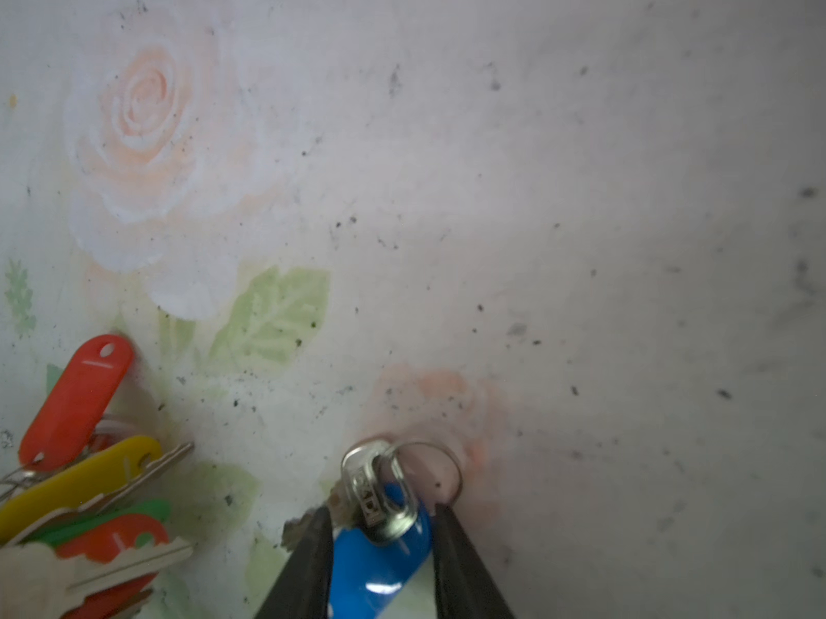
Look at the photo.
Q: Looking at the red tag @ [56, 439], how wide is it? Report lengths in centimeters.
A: 2.0
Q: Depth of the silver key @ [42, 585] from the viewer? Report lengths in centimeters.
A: 9.4
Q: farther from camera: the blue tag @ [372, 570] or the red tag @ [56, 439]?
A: red tag
